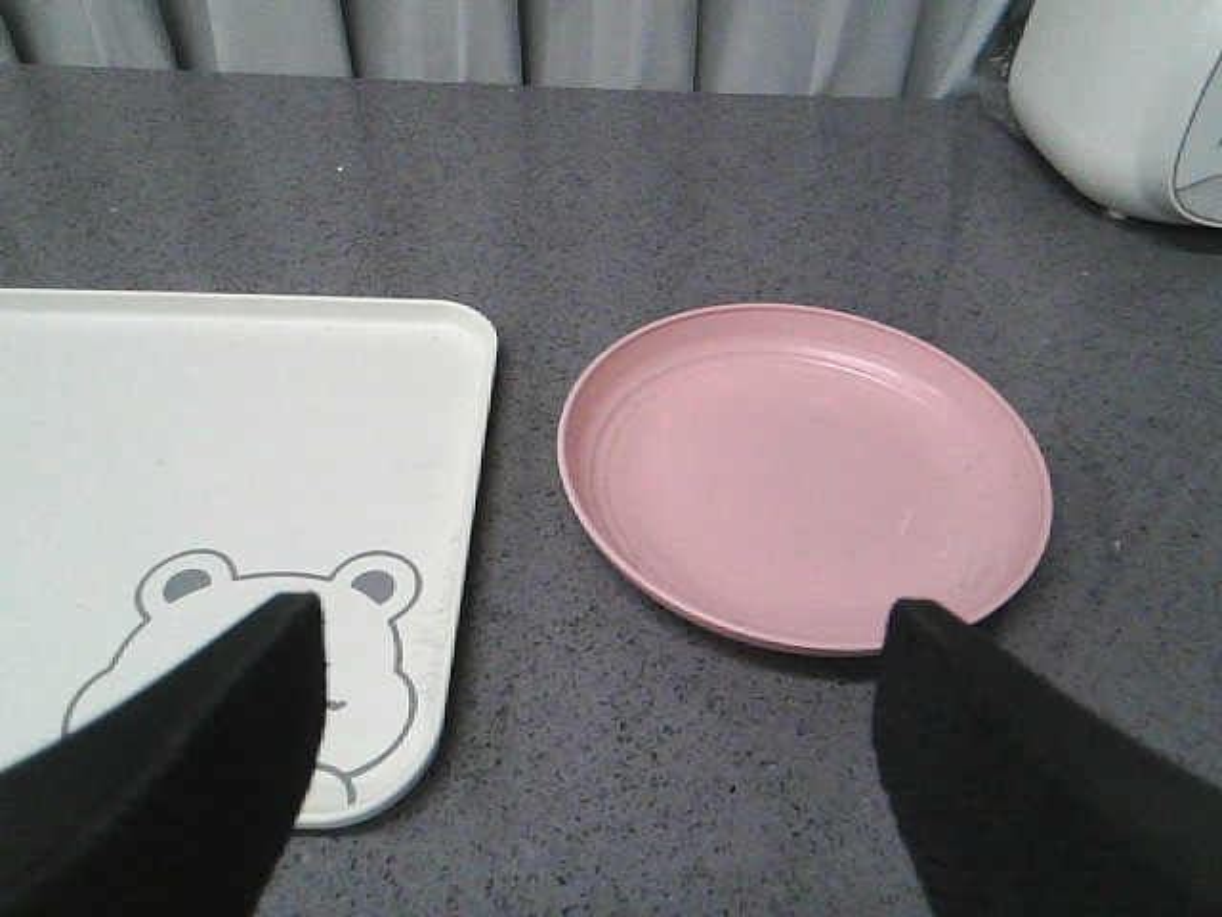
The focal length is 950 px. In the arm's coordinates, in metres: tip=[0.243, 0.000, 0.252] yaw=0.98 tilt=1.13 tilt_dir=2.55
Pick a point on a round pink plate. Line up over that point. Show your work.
Round pink plate: pixel (791, 469)
Spot straight below the gripper: below the picture
Offset right in the picture ≈ 0.084 m
Offset up in the picture ≈ 0.213 m
Picture right, in the arm's axes = (cos(yaw), sin(yaw)) = (cos(0.98), sin(0.98)) = (0.557, 0.830)
Picture up, in the arm's axes = (-sin(yaw), cos(yaw)) = (-0.830, 0.557)
Move = offset right · picture right + offset up · picture up = 0.084 · (0.557, 0.830) + 0.213 · (-0.830, 0.557) = (-0.130, 0.188) m
New position = tip + move = (0.243, 0.000) + (-0.130, 0.188) = (0.113, 0.188) m
Distance to move = √((-0.130)² + 0.188²) = 0.229 m
Lined up to begin with (within 0.02 m)? 0.229 ≥ 0.02, so no
